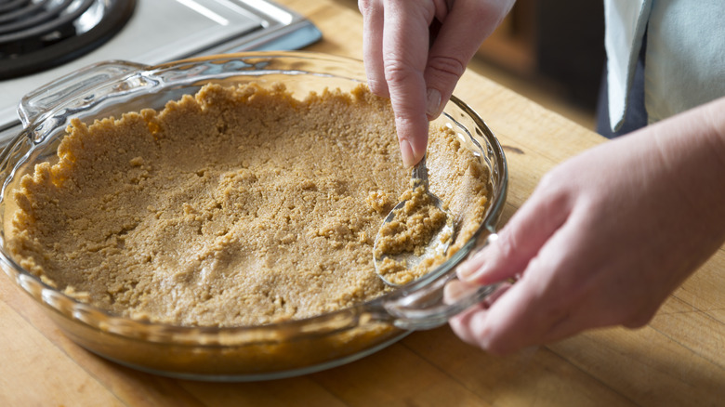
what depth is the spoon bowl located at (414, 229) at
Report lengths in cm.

Approximately 47.6 cm.

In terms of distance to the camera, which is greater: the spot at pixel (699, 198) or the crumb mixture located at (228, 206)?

The crumb mixture located at (228, 206).

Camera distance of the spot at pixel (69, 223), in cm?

Approximately 48.9 cm.

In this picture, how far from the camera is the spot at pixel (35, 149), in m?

Approximately 0.507 m.

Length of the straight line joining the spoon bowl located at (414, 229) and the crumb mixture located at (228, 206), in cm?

Approximately 9.4 cm.

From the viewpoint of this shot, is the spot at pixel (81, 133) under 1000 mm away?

Yes.

